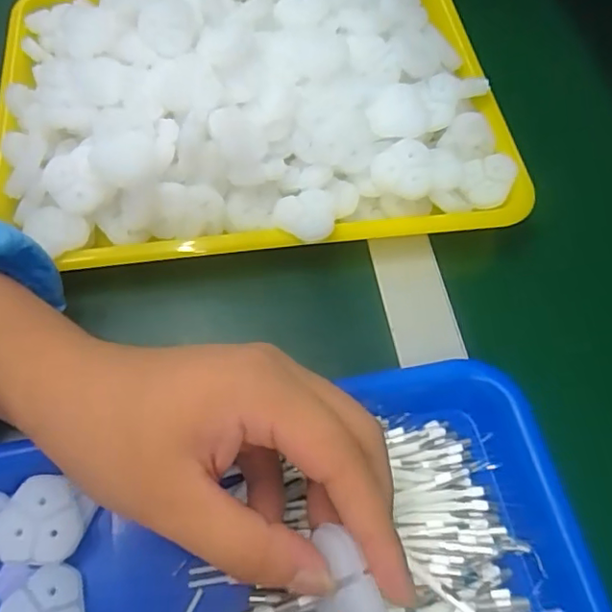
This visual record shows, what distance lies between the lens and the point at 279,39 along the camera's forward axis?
13.69 inches

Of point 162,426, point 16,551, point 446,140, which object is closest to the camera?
point 162,426

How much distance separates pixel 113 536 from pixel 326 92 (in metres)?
0.268

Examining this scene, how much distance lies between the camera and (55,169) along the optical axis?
0.325 meters

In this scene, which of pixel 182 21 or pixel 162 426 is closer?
pixel 162 426

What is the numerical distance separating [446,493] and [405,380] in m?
0.055

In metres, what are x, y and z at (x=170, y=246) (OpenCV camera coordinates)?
(-0.078, -0.035, 0.324)

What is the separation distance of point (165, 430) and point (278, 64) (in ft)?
0.777

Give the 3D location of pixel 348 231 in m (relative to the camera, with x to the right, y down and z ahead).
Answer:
(0.025, -0.046, 0.339)

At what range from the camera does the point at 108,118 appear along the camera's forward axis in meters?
0.328

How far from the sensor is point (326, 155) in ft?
1.115

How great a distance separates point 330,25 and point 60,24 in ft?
0.613

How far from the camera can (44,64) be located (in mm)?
365

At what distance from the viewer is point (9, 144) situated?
343 millimetres

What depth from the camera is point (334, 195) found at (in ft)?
1.122

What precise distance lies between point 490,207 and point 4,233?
276 mm

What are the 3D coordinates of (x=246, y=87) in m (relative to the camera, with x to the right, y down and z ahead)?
(-0.036, -0.134, 0.336)

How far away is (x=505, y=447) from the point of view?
302 millimetres

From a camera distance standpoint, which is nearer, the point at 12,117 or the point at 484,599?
the point at 484,599

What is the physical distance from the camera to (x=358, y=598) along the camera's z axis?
0.201 metres

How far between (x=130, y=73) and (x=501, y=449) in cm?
30.1

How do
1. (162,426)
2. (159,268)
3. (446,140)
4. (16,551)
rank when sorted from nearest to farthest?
1. (162,426)
2. (16,551)
3. (159,268)
4. (446,140)

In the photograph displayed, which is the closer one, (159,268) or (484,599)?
(484,599)
